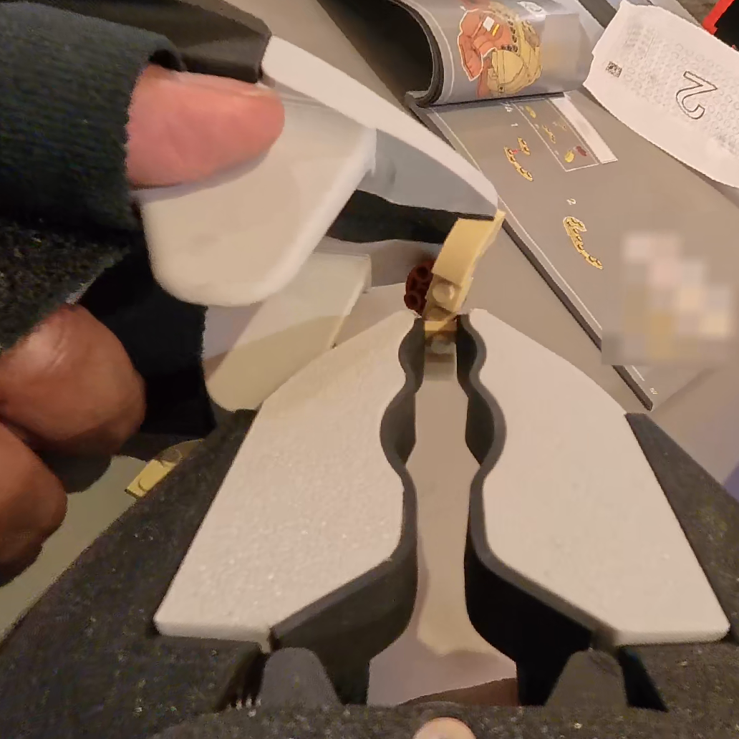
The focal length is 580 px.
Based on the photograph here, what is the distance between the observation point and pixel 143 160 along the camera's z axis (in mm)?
97

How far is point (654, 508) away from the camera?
2.92 inches

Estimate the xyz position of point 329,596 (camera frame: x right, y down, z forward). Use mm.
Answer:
(-4, 26, 68)

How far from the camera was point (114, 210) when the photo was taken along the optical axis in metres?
0.097

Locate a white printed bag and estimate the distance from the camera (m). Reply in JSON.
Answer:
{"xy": [693, 95], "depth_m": 0.405}

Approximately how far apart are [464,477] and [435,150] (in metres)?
0.113

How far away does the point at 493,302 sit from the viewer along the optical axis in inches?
9.50

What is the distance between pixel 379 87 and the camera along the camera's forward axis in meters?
0.291

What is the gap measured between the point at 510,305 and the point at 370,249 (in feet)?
0.380

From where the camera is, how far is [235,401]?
132 mm

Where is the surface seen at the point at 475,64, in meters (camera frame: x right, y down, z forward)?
(0.054, -0.150, 0.274)

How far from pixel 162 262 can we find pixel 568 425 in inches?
2.76

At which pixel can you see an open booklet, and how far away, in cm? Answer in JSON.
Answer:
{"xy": [574, 207], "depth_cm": 29.2}

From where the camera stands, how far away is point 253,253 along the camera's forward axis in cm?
9.9

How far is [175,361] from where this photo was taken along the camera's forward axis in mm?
132
